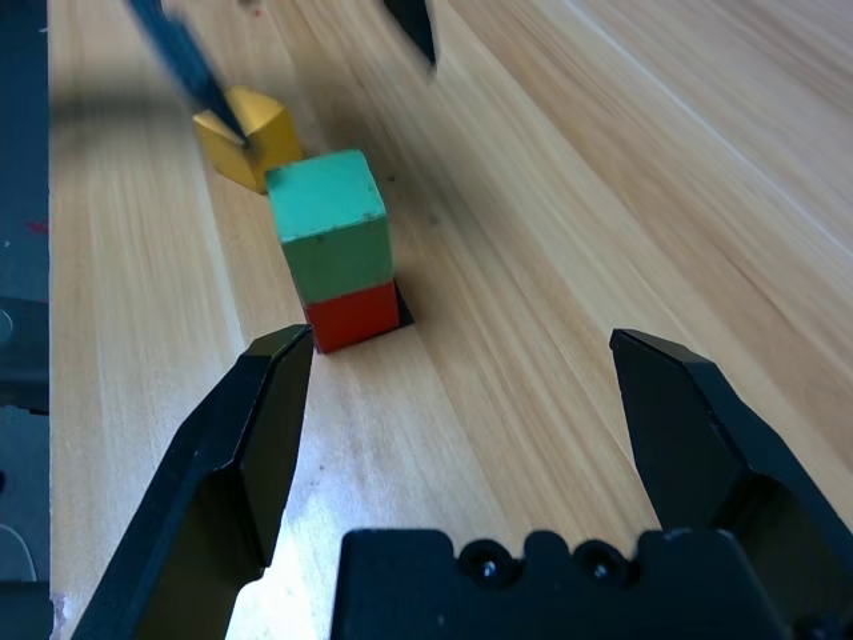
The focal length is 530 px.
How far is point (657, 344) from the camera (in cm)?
11.3
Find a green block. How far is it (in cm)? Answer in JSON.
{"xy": [327, 200], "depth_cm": 20.0}
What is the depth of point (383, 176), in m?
0.309
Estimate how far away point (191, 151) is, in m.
0.331
